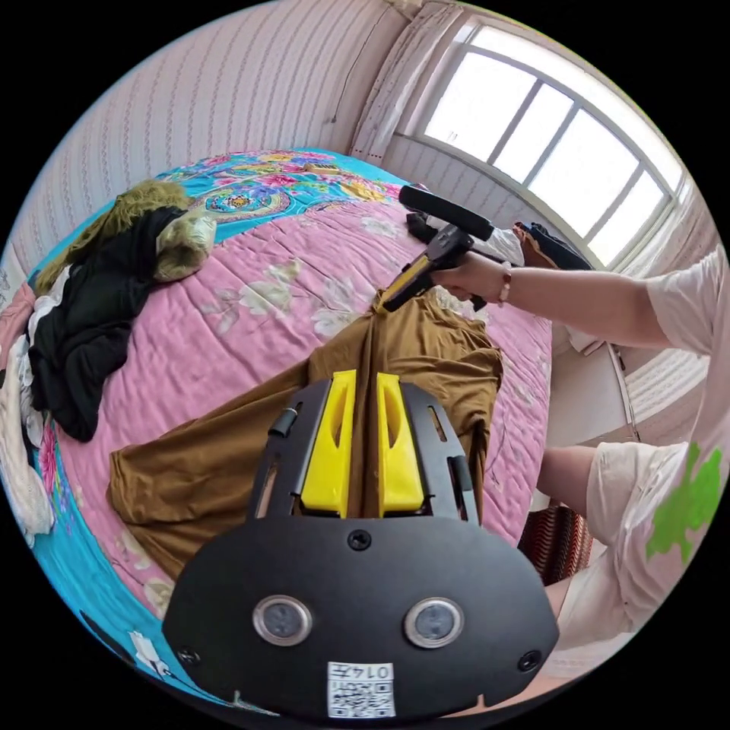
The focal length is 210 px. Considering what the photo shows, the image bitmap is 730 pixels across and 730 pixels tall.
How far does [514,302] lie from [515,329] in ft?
1.128

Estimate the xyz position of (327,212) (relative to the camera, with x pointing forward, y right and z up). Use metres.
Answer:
(0.535, -0.120, 0.483)

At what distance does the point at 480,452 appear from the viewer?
28.1cm

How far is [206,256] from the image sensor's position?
0.293 meters

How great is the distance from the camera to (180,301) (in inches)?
10.61

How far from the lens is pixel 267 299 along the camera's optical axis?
31.8cm

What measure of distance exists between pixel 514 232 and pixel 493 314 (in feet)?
1.685

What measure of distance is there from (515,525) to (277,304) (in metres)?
0.567

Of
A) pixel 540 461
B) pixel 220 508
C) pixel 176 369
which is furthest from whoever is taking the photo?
pixel 540 461

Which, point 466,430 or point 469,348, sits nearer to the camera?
point 466,430

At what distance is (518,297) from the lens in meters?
0.250

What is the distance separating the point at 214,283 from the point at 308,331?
0.206m

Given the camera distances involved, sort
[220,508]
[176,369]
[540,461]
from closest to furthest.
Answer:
[220,508]
[176,369]
[540,461]

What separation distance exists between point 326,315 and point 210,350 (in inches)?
7.49

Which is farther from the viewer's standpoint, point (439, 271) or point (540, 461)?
point (540, 461)

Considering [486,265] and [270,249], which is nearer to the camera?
[486,265]

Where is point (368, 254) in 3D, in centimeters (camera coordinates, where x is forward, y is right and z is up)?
(46.4, 0.3, 28.0)

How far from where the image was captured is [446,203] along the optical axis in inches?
8.09

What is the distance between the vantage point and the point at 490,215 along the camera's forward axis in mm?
1286

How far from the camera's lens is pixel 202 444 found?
7.44 inches

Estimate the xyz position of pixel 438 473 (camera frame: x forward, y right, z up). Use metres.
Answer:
(0.068, 0.025, -0.036)

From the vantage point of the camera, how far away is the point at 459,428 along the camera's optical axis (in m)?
0.293

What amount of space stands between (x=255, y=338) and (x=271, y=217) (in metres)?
0.407
